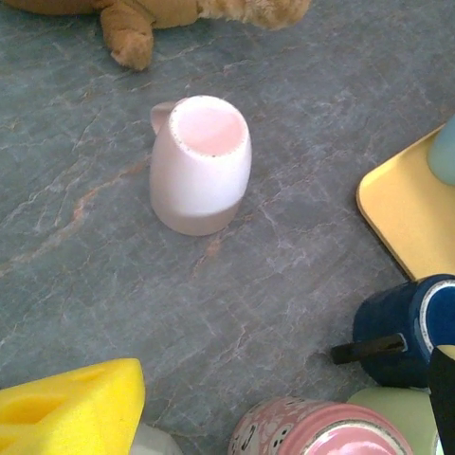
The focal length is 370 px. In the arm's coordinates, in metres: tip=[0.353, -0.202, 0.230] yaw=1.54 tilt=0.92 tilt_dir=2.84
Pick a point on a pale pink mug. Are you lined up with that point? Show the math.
Pale pink mug: pixel (202, 164)
Spot straight below the gripper: (192, 386)
Gap right in the image ~ -0.016 m (measured parallel to the ground, though from here the point appears right of the landing spot)
Gap up in the image ~ 0.131 m
Image right, in the arm's axes = (cos(yaw), sin(yaw)) = (cos(1.54), sin(1.54)) = (0.031, 1.000)
Image up, in the arm's axes = (-sin(yaw), cos(yaw)) = (-1.000, 0.031)
Move = gap right * image right + gap up * image up = -0.016 * (0.031, 1.000) + 0.131 * (-1.000, 0.031) = (-0.131, -0.012) m
Goal = tip + move = (0.353, -0.202) + (-0.131, -0.012) = (0.222, -0.214) m
Distance to move = sqrt((-0.131)**2 + (-0.012)**2) = 0.132 m
Lined up (within 0.02 m)? 0.132 >= 0.02, so no
